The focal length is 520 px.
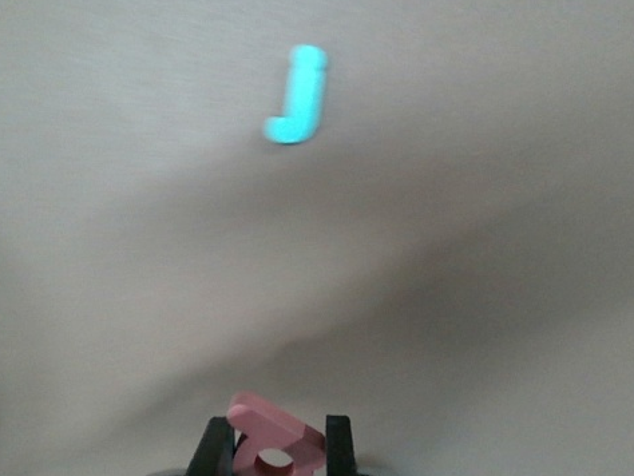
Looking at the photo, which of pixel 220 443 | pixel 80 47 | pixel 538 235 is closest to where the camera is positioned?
pixel 220 443

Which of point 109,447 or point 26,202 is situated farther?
point 109,447

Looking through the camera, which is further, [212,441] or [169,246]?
[169,246]

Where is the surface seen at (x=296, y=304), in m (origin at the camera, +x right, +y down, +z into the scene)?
(-0.008, 0.025, 0.199)

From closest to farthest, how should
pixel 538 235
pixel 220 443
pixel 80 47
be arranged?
pixel 220 443 → pixel 80 47 → pixel 538 235

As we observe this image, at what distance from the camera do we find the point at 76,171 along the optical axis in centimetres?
18.4

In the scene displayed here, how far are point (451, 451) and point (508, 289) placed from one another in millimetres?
74

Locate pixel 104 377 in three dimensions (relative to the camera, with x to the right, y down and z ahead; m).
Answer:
(-0.084, 0.055, 0.201)

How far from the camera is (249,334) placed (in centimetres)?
20.1

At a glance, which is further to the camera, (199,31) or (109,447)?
(109,447)

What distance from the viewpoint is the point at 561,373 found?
0.691 feet

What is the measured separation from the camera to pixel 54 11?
17.2cm

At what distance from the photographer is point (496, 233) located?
0.644ft

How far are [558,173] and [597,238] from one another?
0.031 meters

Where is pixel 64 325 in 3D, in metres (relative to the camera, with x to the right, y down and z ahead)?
(-0.097, 0.034, 0.196)

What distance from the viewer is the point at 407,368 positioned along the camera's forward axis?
20.7cm

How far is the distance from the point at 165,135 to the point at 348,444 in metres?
0.119

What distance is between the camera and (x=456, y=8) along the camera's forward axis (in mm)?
178

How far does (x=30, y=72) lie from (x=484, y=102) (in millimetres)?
158

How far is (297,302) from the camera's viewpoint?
0.199m

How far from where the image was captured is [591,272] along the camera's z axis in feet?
0.661

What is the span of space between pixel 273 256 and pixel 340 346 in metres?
0.045

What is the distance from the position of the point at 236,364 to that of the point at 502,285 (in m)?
0.108
